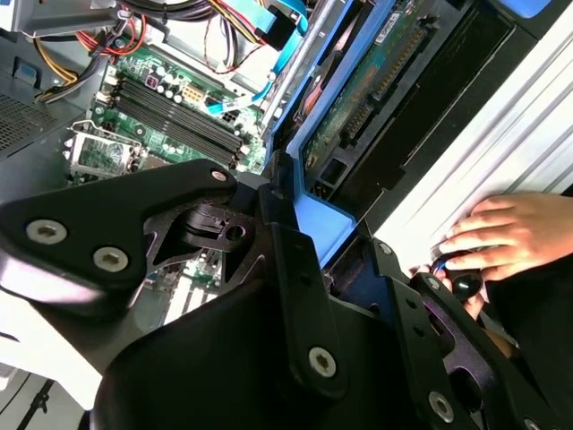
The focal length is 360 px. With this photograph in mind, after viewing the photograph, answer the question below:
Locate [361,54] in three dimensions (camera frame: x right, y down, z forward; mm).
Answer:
(30, -63, 140)

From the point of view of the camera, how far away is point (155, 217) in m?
0.085

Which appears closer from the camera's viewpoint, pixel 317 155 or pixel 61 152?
pixel 317 155

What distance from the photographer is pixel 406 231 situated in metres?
0.460

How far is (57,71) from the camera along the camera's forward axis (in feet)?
0.967

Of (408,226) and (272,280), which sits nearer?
(272,280)

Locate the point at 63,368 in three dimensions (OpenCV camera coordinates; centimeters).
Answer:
(-4.1, 2.9, 6.5)

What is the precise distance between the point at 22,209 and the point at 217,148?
0.317 meters

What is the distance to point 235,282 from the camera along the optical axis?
10.5 cm

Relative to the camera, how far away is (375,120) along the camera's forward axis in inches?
5.09

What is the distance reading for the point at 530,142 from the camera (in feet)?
1.294

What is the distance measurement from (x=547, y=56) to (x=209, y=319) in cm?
42.9

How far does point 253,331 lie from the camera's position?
7.2cm

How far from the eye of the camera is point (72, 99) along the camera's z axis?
366mm

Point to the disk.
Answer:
[358, 81]

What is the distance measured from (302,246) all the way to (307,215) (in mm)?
42

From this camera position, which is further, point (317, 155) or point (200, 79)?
point (200, 79)

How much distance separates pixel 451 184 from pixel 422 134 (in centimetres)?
33.1
